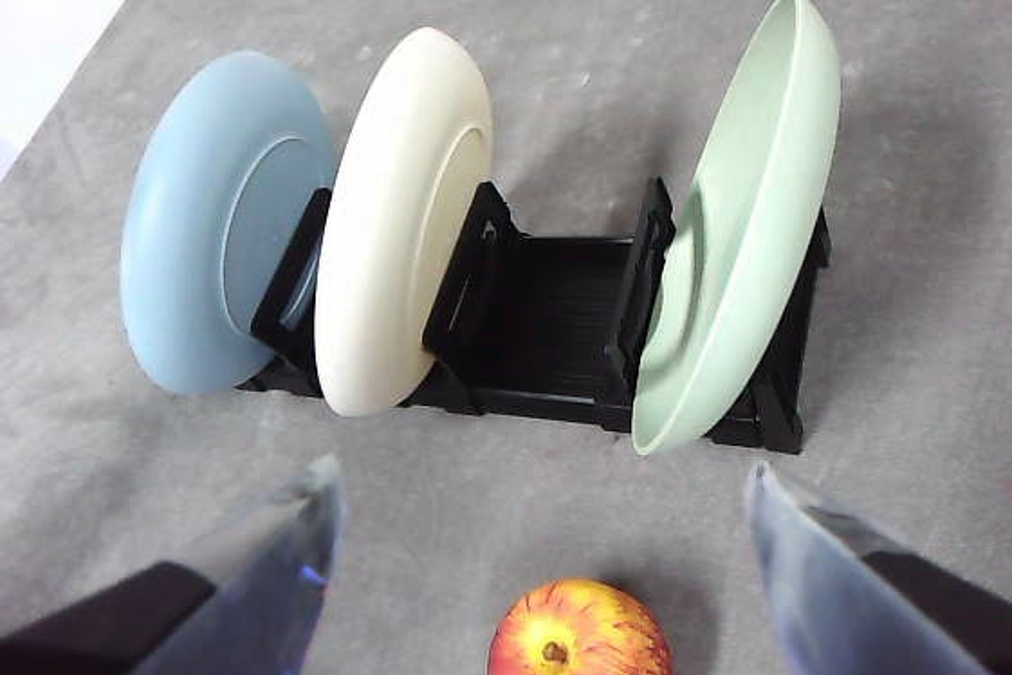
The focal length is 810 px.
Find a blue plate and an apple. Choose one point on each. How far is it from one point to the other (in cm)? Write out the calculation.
Blue plate: pixel (219, 244), depth ≈ 41.6 cm
Apple: pixel (579, 654), depth ≈ 31.6 cm
Offset in the image plane ≈ 24.7 cm
Depth offset = 41.6 − 31.6 = 10.0 cm
Total distance = √(offset in the image plane² + depth offset²) = √(24.7² + 10.0²) = 26.6 cm
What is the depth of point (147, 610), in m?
0.08
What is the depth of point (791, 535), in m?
0.12
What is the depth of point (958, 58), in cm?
46.5
